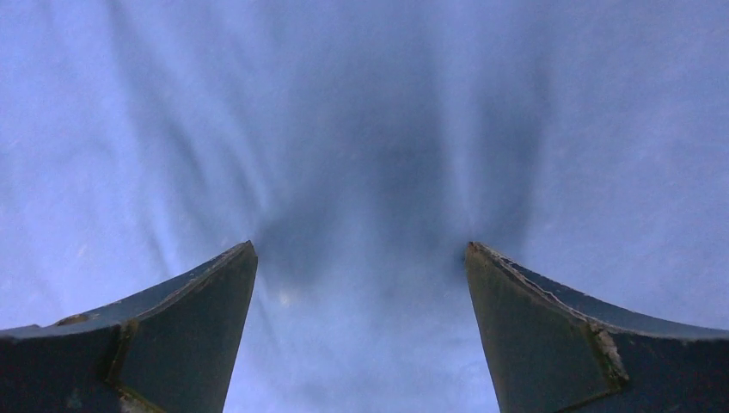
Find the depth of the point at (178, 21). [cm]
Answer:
13.1 cm
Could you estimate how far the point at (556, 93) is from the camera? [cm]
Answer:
12.9 cm
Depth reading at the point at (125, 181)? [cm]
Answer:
14.9 cm
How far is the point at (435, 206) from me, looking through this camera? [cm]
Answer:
14.4 cm
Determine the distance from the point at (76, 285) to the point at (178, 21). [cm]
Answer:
12.3 cm
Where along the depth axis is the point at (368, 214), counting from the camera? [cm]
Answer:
14.6 cm
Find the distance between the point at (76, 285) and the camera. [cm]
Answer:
16.4 cm
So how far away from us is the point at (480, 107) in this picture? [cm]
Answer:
13.2 cm
